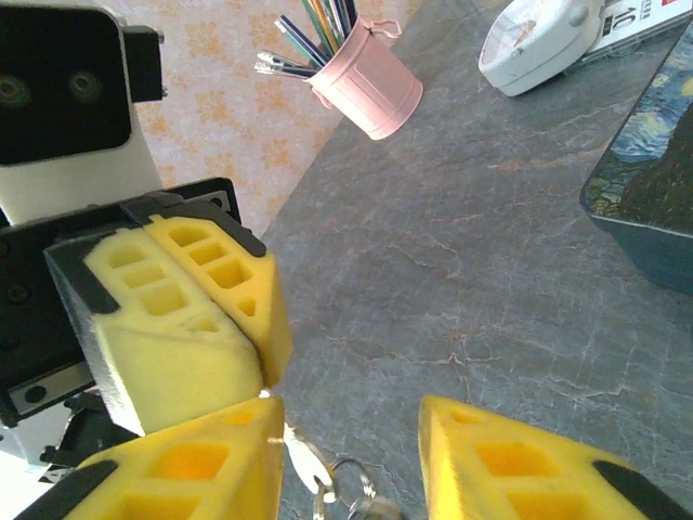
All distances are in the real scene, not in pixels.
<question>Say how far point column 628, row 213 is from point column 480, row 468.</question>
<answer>15.1 centimeters</answer>
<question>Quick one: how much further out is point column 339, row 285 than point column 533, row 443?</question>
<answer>37.2 centimeters</answer>
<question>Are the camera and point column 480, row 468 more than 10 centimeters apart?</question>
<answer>no</answer>
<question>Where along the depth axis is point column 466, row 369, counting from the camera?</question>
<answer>28.0 centimeters</answer>
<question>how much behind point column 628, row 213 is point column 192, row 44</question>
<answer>44.5 centimeters</answer>
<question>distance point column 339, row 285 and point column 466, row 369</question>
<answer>18.9 centimeters</answer>
